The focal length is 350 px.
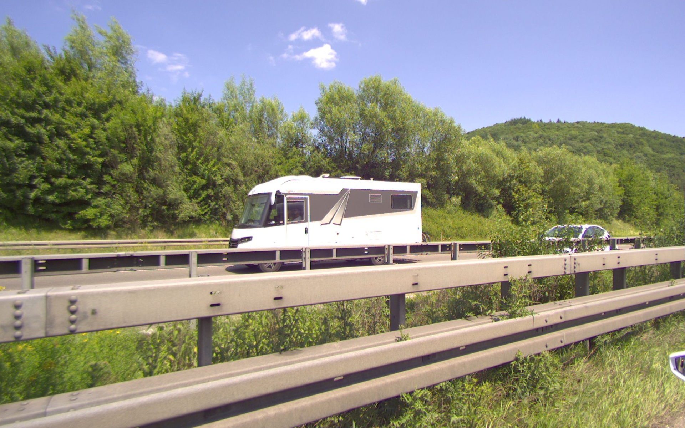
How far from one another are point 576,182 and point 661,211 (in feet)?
87.5

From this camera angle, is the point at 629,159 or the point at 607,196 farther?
the point at 629,159

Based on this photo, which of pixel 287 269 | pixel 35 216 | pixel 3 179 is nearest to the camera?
pixel 287 269

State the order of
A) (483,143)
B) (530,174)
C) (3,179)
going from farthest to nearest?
(530,174) > (483,143) > (3,179)

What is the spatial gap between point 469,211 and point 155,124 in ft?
99.7

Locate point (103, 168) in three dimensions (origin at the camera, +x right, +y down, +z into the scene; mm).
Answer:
(-13650, -2603, 19826)

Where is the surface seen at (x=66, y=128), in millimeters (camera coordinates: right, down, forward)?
(-14183, -4288, 17895)

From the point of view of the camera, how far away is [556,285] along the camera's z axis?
15.4 feet

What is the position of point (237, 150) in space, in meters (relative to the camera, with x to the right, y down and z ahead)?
(-7.09, -4.20, 23.22)

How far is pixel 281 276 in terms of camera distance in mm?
9182

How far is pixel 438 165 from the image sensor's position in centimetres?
3664

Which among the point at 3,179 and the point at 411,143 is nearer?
the point at 3,179

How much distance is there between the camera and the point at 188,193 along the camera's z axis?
22.2 metres

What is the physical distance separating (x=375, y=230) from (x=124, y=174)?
629 inches

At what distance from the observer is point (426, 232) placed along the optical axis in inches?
542

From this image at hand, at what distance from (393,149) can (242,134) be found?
12.5m

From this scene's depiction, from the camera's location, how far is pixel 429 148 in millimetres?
32409

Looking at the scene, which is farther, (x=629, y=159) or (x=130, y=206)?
(x=629, y=159)

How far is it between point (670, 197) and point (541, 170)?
3919 cm

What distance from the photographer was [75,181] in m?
18.7

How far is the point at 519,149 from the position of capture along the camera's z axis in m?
43.0

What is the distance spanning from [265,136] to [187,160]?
562cm

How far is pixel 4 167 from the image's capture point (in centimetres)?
1710
